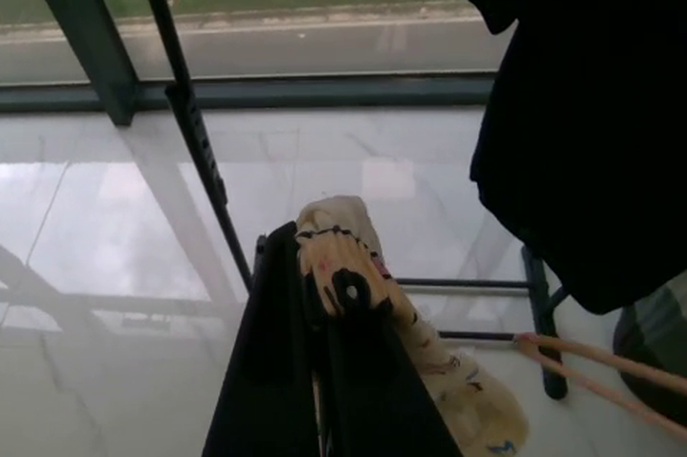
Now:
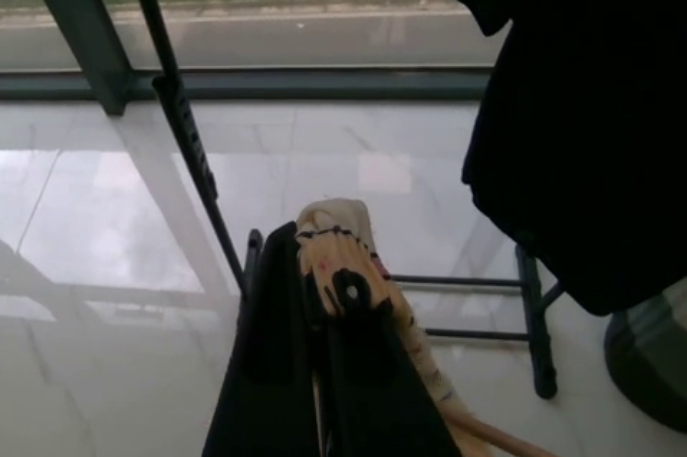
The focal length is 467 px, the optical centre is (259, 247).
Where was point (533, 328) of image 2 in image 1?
[542, 329]
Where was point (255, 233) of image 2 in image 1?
[262, 239]
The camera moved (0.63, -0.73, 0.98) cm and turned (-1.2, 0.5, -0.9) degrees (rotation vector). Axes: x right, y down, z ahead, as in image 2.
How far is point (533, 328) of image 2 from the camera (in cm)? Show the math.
Same point in image 1: (542, 329)
Lens distortion: small
Corrected for the turn = (542, 329) rotated by (1.2, -0.5, 0.9) degrees = (534, 323)
Shift in y = 323 - 328 = -5 px, too small to triangulate
Estimated depth ~ 88.9 cm
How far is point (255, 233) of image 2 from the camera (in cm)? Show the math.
Same point in image 1: (262, 239)
Lens distortion: small
Corrected for the turn = (262, 239) rotated by (1.2, -0.5, 0.9) degrees = (258, 229)
Shift in y = 229 - 233 = -4 px, too small to triangulate
Estimated depth ~ 95.0 cm
